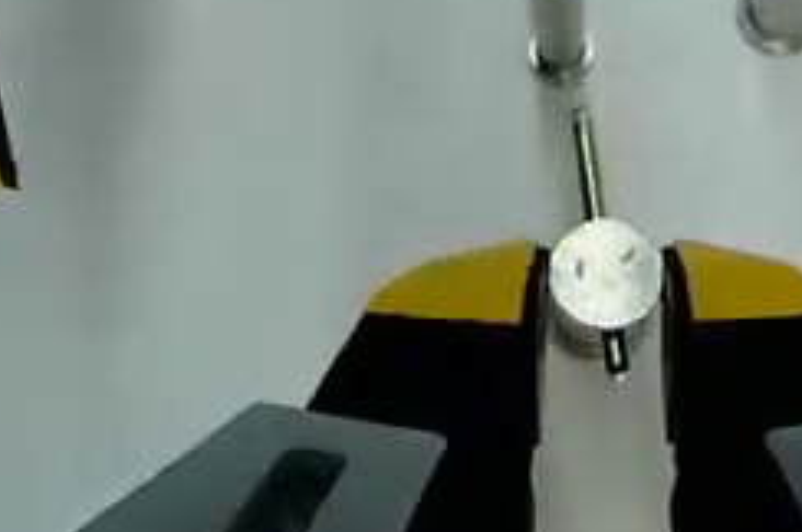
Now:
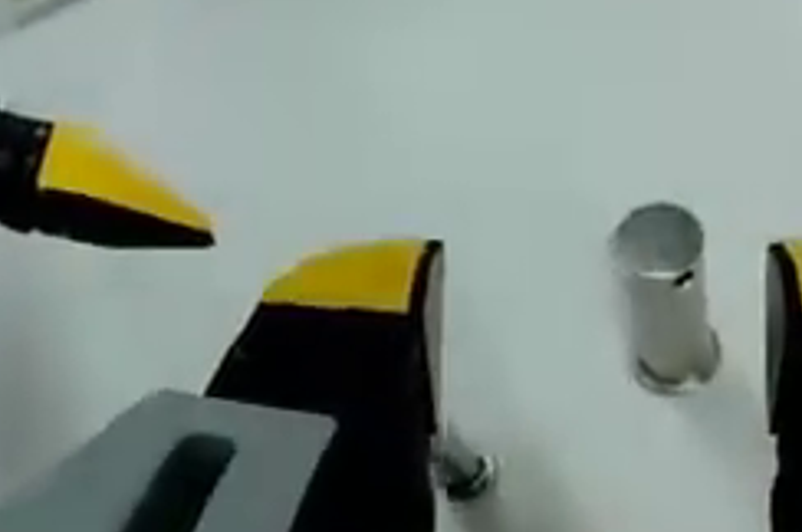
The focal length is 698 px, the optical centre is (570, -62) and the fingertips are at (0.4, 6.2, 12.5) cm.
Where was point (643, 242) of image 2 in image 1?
out of view
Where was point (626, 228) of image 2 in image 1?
out of view
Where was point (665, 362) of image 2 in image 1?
[771, 20]
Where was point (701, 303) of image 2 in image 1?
out of view
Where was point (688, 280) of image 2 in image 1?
out of view
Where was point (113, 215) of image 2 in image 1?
out of view
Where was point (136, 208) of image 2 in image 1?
out of view
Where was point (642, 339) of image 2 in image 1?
out of view
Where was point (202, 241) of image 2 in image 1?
out of view
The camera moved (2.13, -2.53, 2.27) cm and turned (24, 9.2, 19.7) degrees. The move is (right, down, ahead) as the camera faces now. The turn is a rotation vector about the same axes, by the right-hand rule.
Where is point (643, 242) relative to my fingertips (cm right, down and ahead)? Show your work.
Same point in image 1: out of view, so can't triangulate
Estimated depth ≈ 13.5 cm
Right of the camera ≈ 1.5 cm
Down from the camera ≈ 6.3 cm
Offset = (right, down, depth) − fingertips = (1.5, 6.3, 13.5) − (0.4, 6.2, 12.5) = (1.1, 0.1, 1.0) cm
If I closed now, would that point be between the fingertips? maybe
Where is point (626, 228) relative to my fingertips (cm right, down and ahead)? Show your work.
Same point in image 1: out of view, so can't triangulate
Estimated depth ≈ 13.9 cm
Right of the camera ≈ 1.2 cm
Down from the camera ≈ 6.2 cm
Offset = (right, down, depth) − fingertips = (1.2, 6.2, 13.9) − (0.4, 6.2, 12.5) = (0.8, 0.0, 1.4) cm
If I closed now, would that point be between the fingertips? maybe
